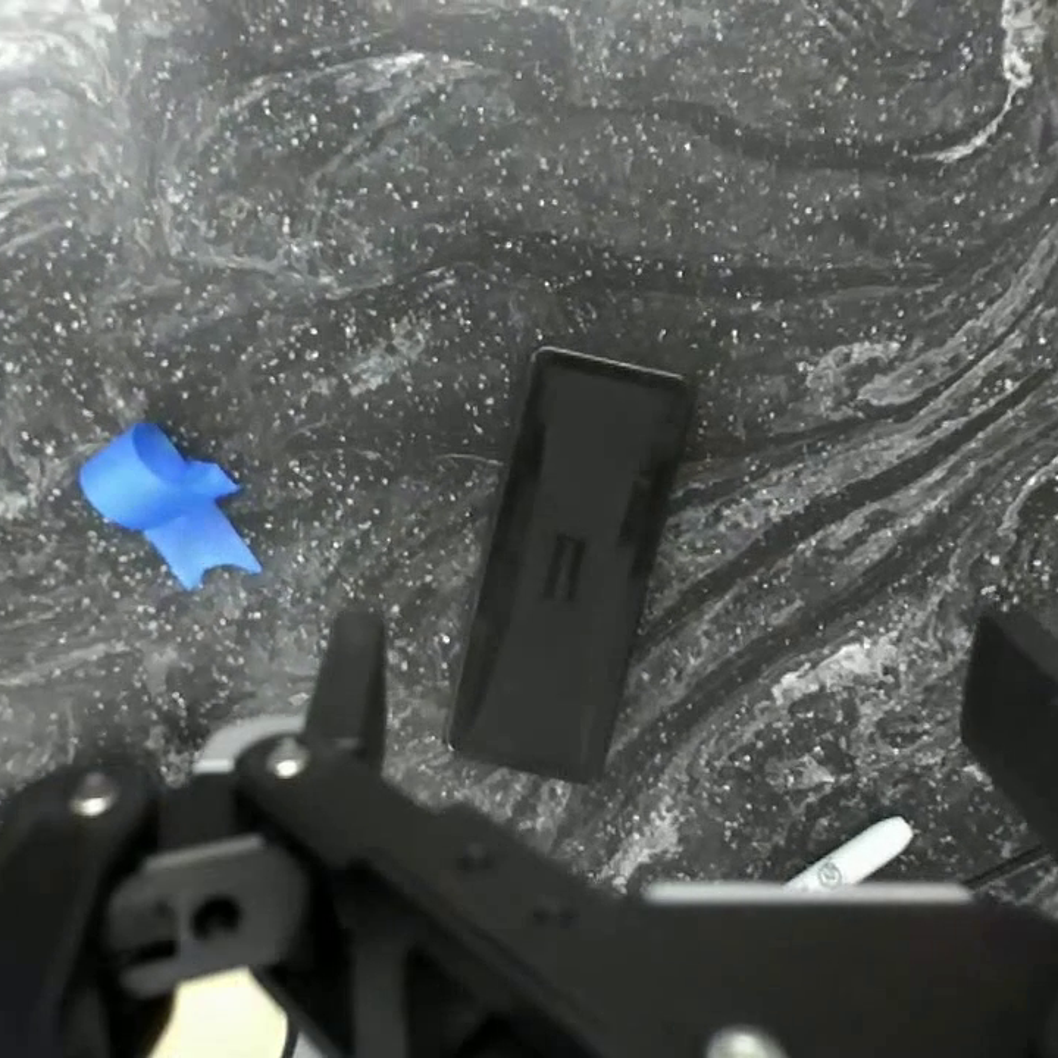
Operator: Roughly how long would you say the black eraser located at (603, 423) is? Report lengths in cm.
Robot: 13.1 centimetres
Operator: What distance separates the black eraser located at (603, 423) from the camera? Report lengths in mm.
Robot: 327 millimetres
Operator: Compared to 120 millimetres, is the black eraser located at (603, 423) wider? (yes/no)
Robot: no
